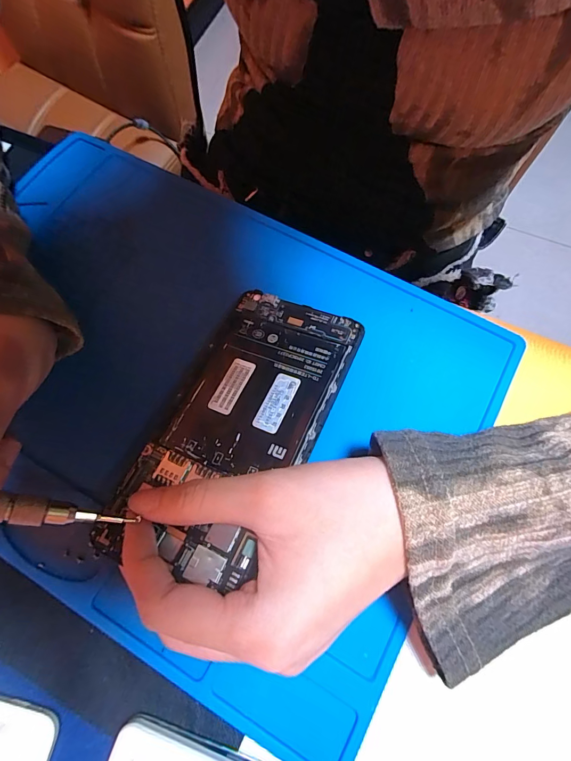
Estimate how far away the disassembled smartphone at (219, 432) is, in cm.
18.2
